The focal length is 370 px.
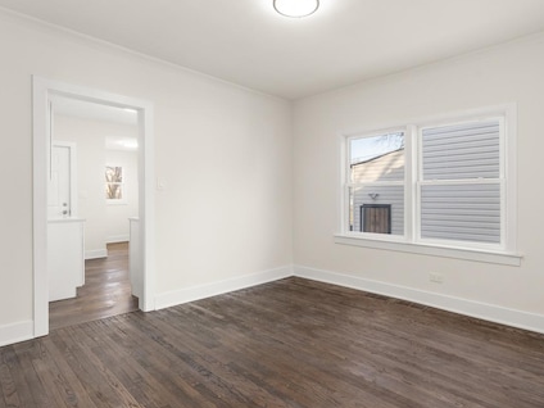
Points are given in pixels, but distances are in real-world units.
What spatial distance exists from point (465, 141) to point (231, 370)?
3.22 meters

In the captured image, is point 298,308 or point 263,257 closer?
point 298,308

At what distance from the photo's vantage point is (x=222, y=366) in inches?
110

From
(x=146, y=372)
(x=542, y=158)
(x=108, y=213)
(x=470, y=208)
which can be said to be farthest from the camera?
(x=108, y=213)

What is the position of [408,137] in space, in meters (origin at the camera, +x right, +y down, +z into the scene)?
(1.62, -0.78, 4.23)

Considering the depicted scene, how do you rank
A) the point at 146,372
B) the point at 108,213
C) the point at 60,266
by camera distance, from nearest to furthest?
the point at 146,372
the point at 60,266
the point at 108,213

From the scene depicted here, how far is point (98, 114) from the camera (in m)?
7.19

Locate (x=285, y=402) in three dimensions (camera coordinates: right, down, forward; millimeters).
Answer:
(90, 1213, 2294)

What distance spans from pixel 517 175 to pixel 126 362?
12.4 feet

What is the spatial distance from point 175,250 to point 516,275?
356 cm

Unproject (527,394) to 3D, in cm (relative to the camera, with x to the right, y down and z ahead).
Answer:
(163, 121, 228)

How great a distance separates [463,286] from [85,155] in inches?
285

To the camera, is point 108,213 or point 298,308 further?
point 108,213

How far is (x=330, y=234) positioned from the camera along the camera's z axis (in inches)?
203

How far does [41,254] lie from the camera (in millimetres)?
3359

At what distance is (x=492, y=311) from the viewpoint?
140 inches

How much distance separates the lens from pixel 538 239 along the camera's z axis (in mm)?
3265

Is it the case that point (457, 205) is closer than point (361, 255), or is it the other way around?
point (457, 205)

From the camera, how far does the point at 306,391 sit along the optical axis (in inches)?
94.6

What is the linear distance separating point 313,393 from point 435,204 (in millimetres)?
2661

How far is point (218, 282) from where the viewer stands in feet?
15.5

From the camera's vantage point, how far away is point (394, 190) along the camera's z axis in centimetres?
453

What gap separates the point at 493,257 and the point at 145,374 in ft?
10.7
